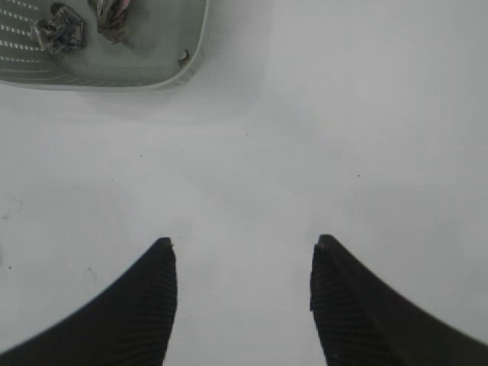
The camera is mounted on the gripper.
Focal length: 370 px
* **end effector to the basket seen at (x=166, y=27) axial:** 8.8 inches.
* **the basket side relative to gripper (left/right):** Left.
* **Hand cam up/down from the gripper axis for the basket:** Up.
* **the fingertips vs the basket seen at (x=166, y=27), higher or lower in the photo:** Lower.
